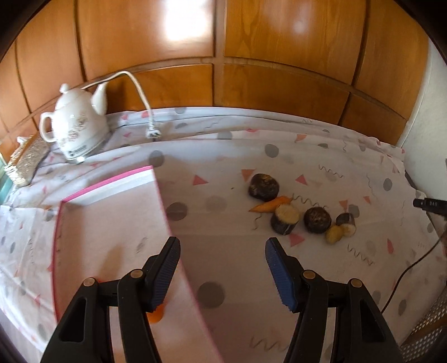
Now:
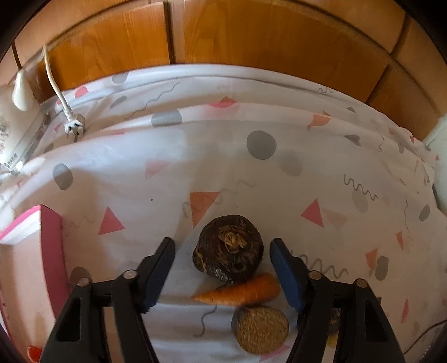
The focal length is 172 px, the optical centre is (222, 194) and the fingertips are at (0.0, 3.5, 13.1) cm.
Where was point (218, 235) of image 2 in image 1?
[260, 177]
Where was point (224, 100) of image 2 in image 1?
[249, 130]
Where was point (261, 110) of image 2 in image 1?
[270, 134]
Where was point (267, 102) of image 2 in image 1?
[272, 130]
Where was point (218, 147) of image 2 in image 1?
[251, 151]
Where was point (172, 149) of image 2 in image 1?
[229, 150]
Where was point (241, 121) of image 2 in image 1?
[261, 139]
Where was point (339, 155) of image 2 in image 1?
[315, 155]
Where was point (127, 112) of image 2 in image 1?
[192, 132]
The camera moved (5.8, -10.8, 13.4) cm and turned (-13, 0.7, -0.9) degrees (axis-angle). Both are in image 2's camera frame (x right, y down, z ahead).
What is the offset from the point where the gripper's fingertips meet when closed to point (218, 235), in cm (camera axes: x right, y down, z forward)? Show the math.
Match in image 1: (260, 177)
Lens distortion: small
Corrected for the turn = (260, 177) rotated by (13, -0.7, 0.9) degrees = (260, 137)
Parallax in y = 137 - 235 = -98 px
Pixels from centre = 137 - 194 = -57 px
Depth = (focal length · move down - pixels from centre · move ahead) / parallax = (172 · (-10.8) - (-57) · 13.4) / (-98) = (-1857.6 - (-763.8)) / (-98) = -1093.8 / (-98) = 11.2 cm
Right of the camera = (x - centre x) · depth / focal length = (218 - 222) · 11.2 / 172 = -0.3 cm
Down from the camera = (y - centre y) · depth / focal length = (235 - 194) · 11.2 / 172 = 2.7 cm
Offset = (right, down, depth) - fingertips = (-0.3, 2.7, 11.2) - (0.0, 3.5, 13.1) = (-0.3, -0.8, -1.9) cm
Would the fingertips close on that exact spot? maybe
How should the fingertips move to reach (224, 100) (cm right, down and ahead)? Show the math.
Match in image 1: (249, 130)
Lens distortion: too large to triangulate
Depth by eye ≈ 19.0 cm
Right of the camera ≈ 0.3 cm
Down from the camera ≈ -11.6 cm
Offset = (right, down, depth) - fingertips = (0.3, -11.6, 19.0) - (0.0, 3.5, 13.1) = (0.3, -15.1, 5.9) cm
Would the fingertips close on that exact spot? no
